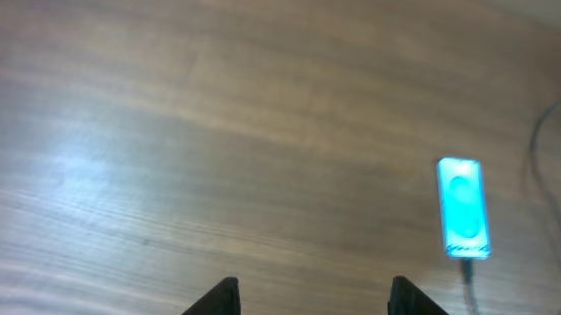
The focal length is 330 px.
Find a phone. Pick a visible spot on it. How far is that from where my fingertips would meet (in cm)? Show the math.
Where the fingertips would meet: pixel (314, 294), depth ≈ 9.5 cm
Phone: pixel (464, 214), depth ≈ 47.5 cm
Forward = object depth - fingertip depth = 47.5 - 9.5 = 38.0 cm
Right of the fingertips ≈ 21.3 cm
Down from the fingertips ≈ 1.9 cm
Distance = √(forward² + right² + down²) = √(38.0² + 21.3² + 1.9²) = 43.6 cm
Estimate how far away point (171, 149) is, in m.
0.395
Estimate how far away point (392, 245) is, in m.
0.436
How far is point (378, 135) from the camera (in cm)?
47.8
